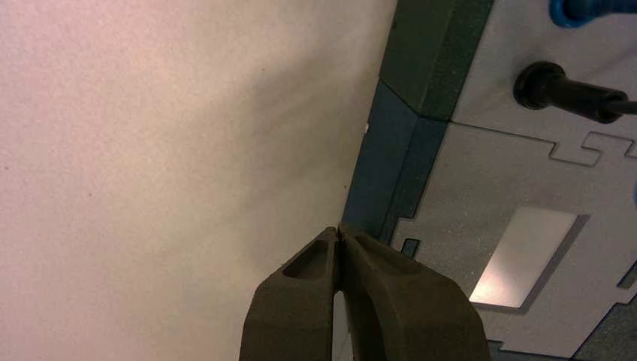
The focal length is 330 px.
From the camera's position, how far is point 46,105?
16.7 cm

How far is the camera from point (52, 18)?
0.150 m
